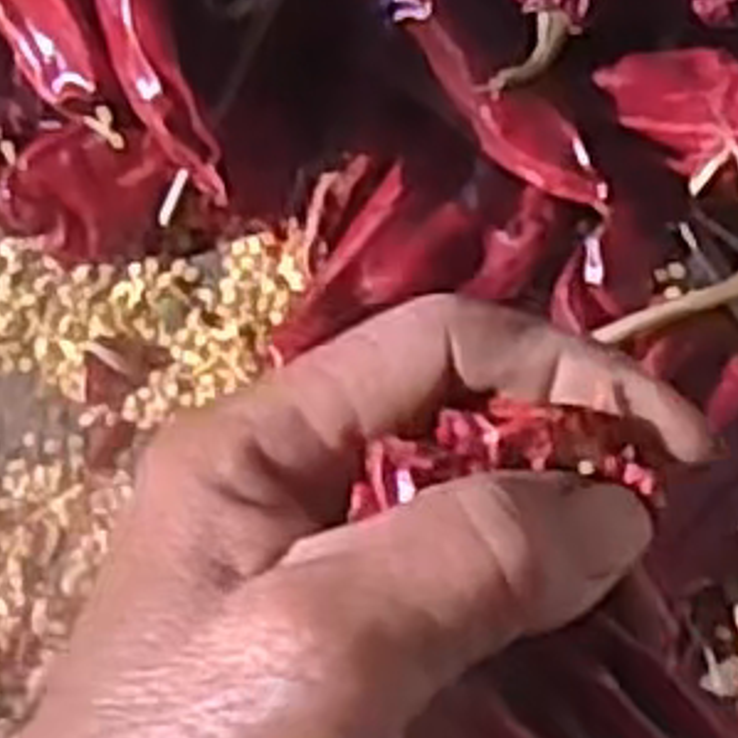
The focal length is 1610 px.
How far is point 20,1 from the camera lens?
0.36 meters

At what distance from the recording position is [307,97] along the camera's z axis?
385 mm

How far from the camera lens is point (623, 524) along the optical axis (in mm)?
246

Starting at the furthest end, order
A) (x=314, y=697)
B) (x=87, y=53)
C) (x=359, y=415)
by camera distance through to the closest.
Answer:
1. (x=87, y=53)
2. (x=359, y=415)
3. (x=314, y=697)

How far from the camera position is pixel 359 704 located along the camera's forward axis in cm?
21.8

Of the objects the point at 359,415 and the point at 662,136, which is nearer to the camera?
the point at 359,415

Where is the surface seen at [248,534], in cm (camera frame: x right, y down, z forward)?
(-1.8, 2.4, 24.1)

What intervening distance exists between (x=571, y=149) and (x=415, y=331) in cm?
11.9

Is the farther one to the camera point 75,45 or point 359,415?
point 75,45

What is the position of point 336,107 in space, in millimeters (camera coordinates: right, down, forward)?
(-8, -63, 383)

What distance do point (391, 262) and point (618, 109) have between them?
0.206 feet

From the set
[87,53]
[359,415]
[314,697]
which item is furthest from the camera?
[87,53]

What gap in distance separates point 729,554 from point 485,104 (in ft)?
0.37

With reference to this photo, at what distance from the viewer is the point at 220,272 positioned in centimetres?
39.9

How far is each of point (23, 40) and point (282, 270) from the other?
0.09 m

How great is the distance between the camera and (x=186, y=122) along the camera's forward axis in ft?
1.12

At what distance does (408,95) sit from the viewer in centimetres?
38.0

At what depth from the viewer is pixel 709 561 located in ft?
1.21

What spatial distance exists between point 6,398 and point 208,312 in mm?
53

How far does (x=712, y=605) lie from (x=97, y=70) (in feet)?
0.60

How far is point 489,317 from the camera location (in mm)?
255

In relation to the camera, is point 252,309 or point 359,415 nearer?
point 359,415

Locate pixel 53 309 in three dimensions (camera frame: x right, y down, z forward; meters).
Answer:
(-0.078, -0.014, 0.391)
